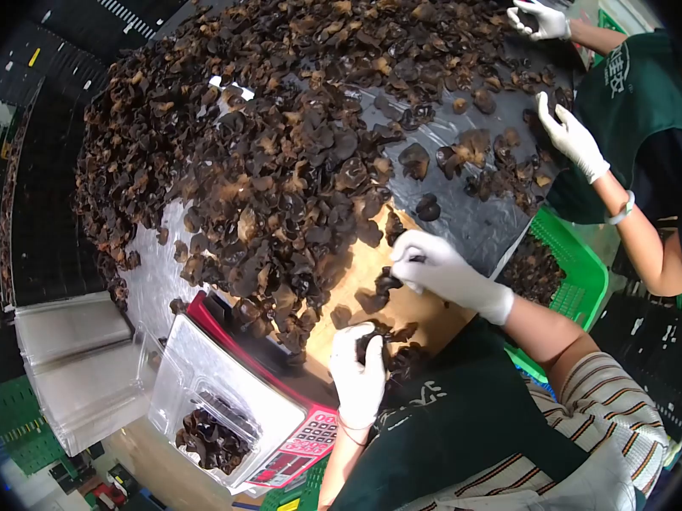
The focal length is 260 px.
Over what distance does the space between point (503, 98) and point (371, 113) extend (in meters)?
0.236

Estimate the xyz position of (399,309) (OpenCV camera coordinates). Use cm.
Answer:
(8.3, 7.6, 35.9)

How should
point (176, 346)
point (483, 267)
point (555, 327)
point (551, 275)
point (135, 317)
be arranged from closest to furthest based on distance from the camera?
point (555, 327)
point (176, 346)
point (483, 267)
point (135, 317)
point (551, 275)

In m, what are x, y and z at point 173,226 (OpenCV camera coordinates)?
(-0.304, -0.055, 0.406)

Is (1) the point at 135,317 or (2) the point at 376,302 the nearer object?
(2) the point at 376,302

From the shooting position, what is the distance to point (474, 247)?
1.111 feet

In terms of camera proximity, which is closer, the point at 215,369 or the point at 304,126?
the point at 215,369

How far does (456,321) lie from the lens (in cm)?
34.7

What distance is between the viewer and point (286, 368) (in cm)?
37.8

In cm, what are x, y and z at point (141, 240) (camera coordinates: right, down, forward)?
(-39.7, -3.2, 41.1)

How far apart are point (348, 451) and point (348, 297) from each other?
21.5cm

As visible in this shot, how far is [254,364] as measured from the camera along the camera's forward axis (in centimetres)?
30.0

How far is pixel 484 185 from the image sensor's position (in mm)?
330

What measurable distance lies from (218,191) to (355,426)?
0.348m

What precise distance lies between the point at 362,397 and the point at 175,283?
37.1 centimetres

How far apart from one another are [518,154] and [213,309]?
1.760 ft

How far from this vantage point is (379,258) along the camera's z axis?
36.1 cm

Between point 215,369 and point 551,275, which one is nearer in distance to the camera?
point 215,369

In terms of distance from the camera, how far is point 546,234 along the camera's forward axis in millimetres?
631

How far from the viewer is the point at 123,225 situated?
1.231 feet

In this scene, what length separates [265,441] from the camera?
28.4cm

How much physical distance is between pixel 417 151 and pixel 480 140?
0.097 meters

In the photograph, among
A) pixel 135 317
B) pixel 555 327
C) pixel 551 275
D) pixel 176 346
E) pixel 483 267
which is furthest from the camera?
pixel 551 275
